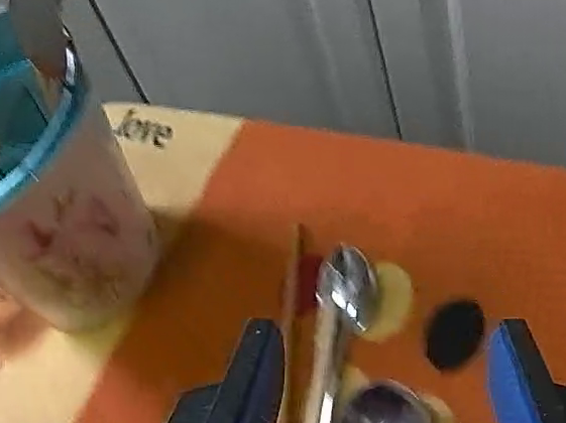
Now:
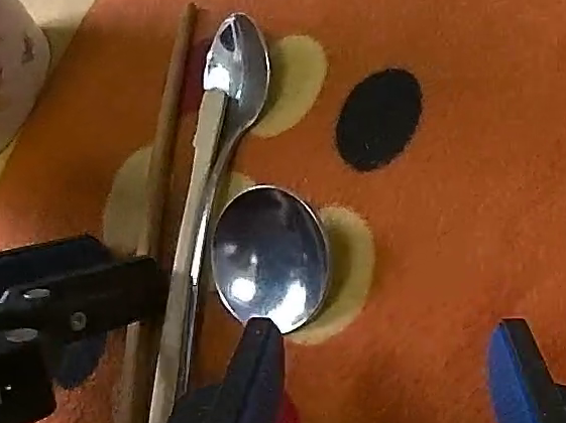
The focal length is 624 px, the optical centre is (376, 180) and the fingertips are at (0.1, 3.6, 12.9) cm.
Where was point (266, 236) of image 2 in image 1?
[378, 417]
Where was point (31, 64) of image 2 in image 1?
[151, 247]
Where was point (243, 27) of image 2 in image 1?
[354, 257]
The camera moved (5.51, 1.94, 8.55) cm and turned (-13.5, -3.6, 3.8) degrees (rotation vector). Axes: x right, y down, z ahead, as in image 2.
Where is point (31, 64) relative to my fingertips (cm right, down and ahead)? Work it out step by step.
Same point in image 1: (151, 247)
Lens distortion: too large to triangulate
Depth ≈ 25.4 cm
Right of the camera ≈ -16.0 cm
Down from the camera ≈ -5.4 cm
From the fingertips = (right, down, depth) − fingertips = (-16.0, -5.4, 25.4) − (0.1, 3.6, 12.9) = (-16.1, -9.0, 12.5) cm
Between the fingers? no
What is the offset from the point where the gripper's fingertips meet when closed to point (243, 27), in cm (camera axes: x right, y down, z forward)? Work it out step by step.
Same point in image 1: (354, 257)
Lens distortion: small
Without the rotation = (354, 257) rotated by (13.5, 3.6, -3.8) degrees = (394, 109)
Disparity in x = 394 − 243 = 151 px
Pixels from centre = 394 − 376 = 18 px
Depth = (focal length × move right − pixels from centre × move ahead) / disparity = (624 × 5.51 − 18 × 8.55) / 151 = (3438.24 − 153.9) / 151 = 3284.34 / 151 = 21.8 cm
Right of the camera ≈ -4.8 cm
Down from the camera ≈ -5.5 cm
From the fingertips = (right, down, depth) − fingertips = (-4.8, -5.5, 21.8) − (0.1, 3.6, 12.9) = (-4.9, -9.1, 8.9) cm
Between the fingers? no
